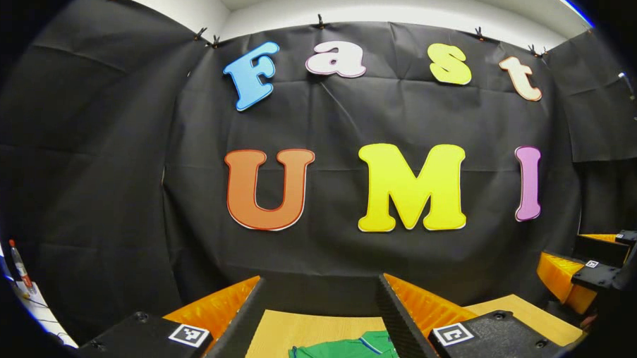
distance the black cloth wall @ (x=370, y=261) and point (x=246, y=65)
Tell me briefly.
About 37.4 inches, straight-line.

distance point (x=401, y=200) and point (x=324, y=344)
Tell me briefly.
About 20.0 inches, straight-line.

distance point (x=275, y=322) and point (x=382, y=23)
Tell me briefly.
About 53.8 inches, straight-line.

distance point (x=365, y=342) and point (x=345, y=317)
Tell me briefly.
About 6.1 inches, straight-line.

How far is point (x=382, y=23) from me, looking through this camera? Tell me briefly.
Roughly 29.8 inches from the viewpoint.

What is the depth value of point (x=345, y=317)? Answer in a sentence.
It's about 22.7 inches away.

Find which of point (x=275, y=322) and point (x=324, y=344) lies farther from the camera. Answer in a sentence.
Point (x=275, y=322) is the farther one.

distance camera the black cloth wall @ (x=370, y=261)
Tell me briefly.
Close to 23.8 inches.

